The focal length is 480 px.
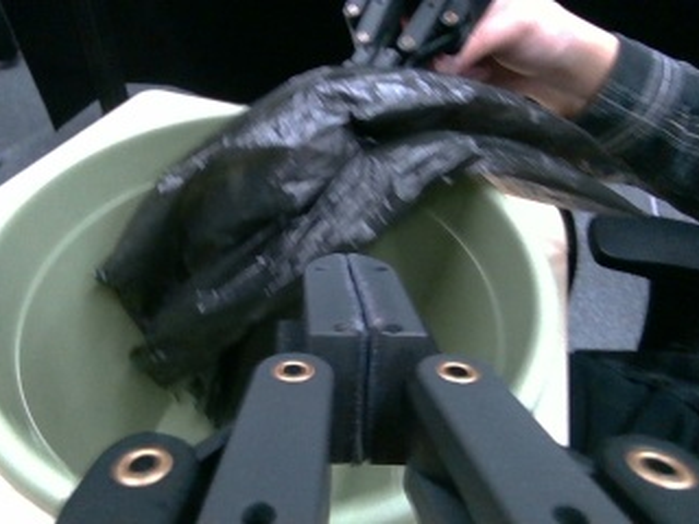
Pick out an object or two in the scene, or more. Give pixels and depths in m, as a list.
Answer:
- bin [27,328]: 0.178 m
- bag [311,186]: 0.199 m

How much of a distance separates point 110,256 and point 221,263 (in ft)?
0.227

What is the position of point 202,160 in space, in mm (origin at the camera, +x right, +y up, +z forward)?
(-65, 45, 205)

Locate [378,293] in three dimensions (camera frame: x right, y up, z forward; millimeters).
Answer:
(6, -7, 98)

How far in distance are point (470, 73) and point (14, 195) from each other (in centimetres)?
48.8

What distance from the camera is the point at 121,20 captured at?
1.589m

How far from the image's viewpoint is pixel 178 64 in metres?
1.686

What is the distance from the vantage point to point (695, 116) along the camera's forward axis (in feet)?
1.101

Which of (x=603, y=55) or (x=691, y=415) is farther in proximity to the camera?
(x=691, y=415)

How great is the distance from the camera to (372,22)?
25.4cm

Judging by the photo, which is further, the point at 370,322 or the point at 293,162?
the point at 293,162

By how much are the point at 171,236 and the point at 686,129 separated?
0.339 m

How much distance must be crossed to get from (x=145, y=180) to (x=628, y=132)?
1.022 feet

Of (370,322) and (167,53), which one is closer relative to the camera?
(370,322)

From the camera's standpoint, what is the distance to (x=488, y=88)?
0.219 metres

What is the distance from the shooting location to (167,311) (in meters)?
0.218

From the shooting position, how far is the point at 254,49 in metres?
1.547

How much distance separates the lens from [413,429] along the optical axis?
7.6 centimetres
